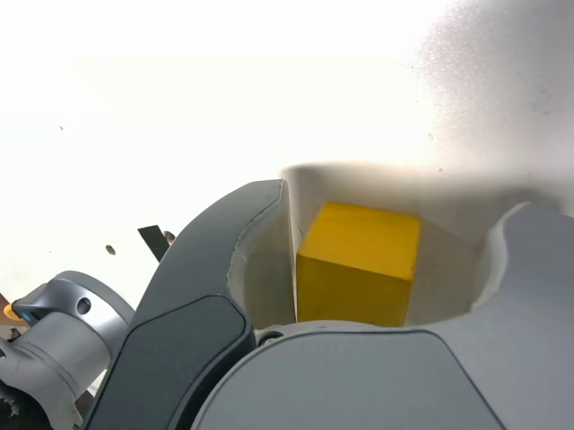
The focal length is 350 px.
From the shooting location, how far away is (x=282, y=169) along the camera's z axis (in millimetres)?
156

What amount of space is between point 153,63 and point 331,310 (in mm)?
129

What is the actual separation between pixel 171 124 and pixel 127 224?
0.09 metres

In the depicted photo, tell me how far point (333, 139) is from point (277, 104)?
2.6 centimetres

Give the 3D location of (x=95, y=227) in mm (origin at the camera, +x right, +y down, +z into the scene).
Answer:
(-130, 9, 239)

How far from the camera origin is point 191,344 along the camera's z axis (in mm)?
66

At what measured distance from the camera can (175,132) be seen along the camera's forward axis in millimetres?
169

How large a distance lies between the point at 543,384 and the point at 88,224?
10.14 inches

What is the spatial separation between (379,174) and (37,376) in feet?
0.85

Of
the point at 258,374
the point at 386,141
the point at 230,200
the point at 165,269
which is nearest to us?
the point at 258,374

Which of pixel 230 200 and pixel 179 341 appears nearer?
pixel 179 341

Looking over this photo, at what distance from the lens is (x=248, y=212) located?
0.10 metres

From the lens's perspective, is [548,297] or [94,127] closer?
[548,297]

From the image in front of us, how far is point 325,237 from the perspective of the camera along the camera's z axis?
0.13 meters

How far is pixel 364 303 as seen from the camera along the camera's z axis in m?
0.12

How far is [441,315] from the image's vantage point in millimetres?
162

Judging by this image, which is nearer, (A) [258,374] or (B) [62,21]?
(A) [258,374]

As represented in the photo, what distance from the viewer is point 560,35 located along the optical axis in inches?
3.82

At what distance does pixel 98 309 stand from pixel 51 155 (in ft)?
0.40

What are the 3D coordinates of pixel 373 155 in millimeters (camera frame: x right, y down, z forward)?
(35, -23, 136)

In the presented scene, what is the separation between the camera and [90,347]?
26.6 cm

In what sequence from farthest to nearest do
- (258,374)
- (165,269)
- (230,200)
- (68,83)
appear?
(68,83) → (230,200) → (165,269) → (258,374)

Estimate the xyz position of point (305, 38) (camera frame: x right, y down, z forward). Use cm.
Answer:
(0.7, -6.3, 12.4)
